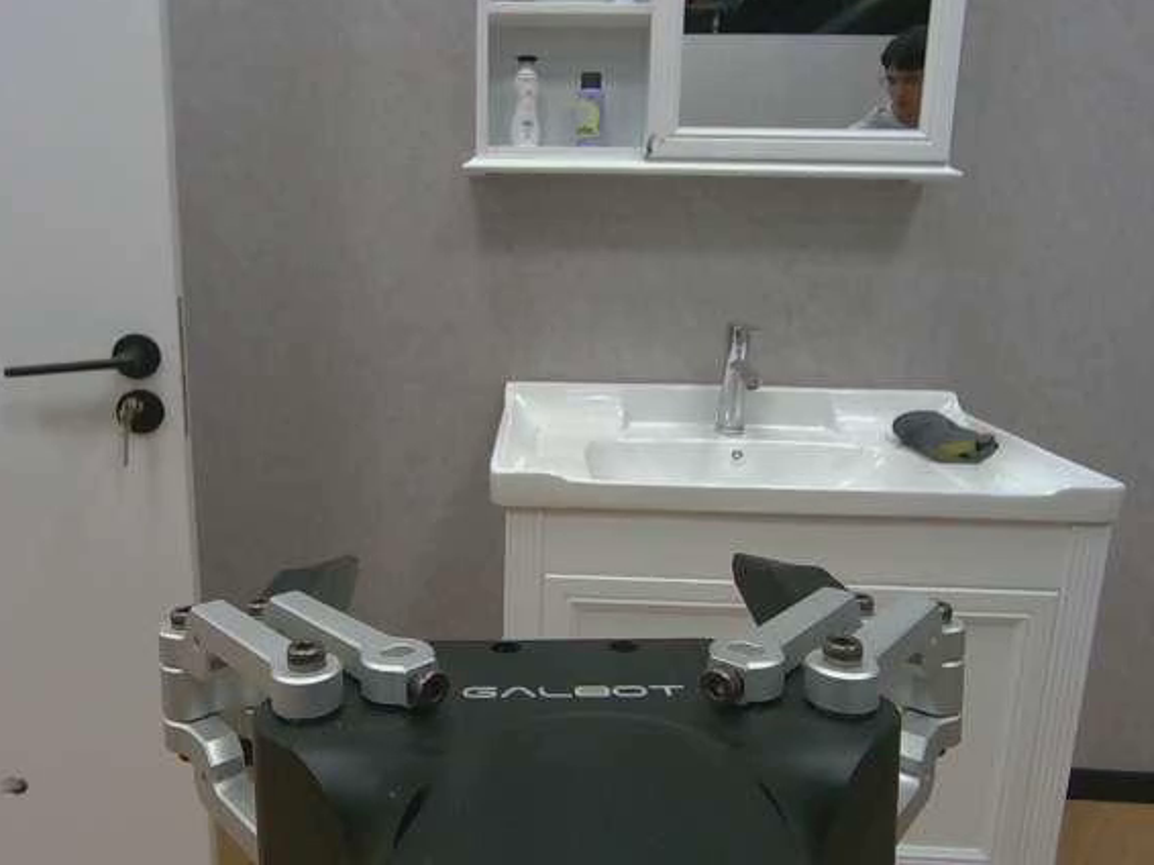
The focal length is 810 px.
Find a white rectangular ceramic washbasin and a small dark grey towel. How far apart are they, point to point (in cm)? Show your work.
White rectangular ceramic washbasin: pixel (788, 468), depth ≈ 135.9 cm
Small dark grey towel: pixel (945, 433), depth ≈ 126.8 cm
Difference in the image plane ≈ 22.8 cm
Depth difference = 135.9 - 126.8 = 9.1 cm
Straight-line distance = sqrt(difference in the image plane^2 + depth difference^2) = sqrt(22.8^2 + 9.1^2) = 24.5 cm
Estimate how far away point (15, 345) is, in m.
0.914
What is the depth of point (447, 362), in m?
1.493
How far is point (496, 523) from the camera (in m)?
1.560
